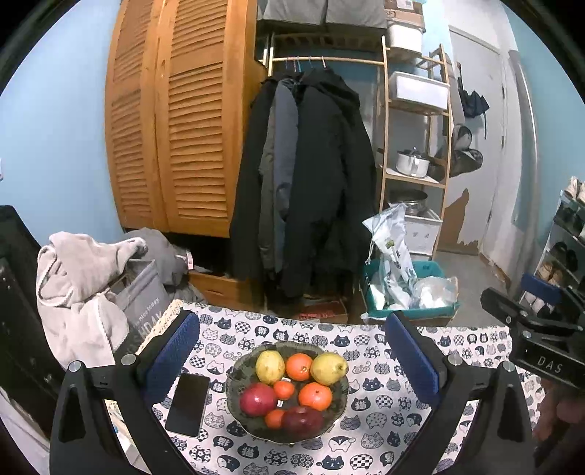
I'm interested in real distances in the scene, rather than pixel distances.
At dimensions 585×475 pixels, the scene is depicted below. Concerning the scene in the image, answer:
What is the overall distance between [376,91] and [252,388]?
126.8 cm

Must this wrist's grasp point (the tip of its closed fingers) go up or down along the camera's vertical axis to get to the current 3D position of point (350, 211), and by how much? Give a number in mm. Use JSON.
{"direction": "up", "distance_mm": 148}

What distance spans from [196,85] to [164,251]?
648 mm

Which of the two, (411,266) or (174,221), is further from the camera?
(174,221)

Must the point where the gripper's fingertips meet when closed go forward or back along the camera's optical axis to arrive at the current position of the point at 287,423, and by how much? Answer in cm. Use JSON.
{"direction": "forward", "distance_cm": 15.9}

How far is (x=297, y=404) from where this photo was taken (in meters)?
0.382

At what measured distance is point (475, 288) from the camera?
1193 millimetres

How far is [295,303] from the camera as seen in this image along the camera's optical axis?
3.328ft

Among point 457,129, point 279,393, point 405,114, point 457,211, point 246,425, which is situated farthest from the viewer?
point 457,211

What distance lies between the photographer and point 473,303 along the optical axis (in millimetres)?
1074

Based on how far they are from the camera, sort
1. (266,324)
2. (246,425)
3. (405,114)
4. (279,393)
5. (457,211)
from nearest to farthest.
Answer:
(246,425)
(279,393)
(266,324)
(405,114)
(457,211)

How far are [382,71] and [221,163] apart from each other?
2.573ft

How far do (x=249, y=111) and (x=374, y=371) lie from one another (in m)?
0.838

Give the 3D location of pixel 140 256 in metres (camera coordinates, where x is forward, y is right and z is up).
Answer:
(0.696, -0.555, -0.037)

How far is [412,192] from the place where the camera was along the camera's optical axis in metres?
0.945

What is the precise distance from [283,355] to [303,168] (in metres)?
0.503

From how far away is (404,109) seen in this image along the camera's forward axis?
0.815 m

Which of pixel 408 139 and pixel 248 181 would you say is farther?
pixel 408 139

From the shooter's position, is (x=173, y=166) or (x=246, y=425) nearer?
(x=246, y=425)

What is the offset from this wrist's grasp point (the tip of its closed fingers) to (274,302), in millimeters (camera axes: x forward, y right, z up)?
(923, -77, -232)

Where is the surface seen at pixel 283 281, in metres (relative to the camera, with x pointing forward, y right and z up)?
(0.740, -0.024, -0.114)

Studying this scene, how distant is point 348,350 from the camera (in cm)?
49.1

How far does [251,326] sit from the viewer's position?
559mm

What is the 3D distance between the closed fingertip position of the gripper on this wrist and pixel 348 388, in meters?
0.352

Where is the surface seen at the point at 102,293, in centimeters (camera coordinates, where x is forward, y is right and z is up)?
(38.1, -44.2, -10.9)

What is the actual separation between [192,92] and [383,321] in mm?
1018

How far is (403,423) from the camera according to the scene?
0.304m
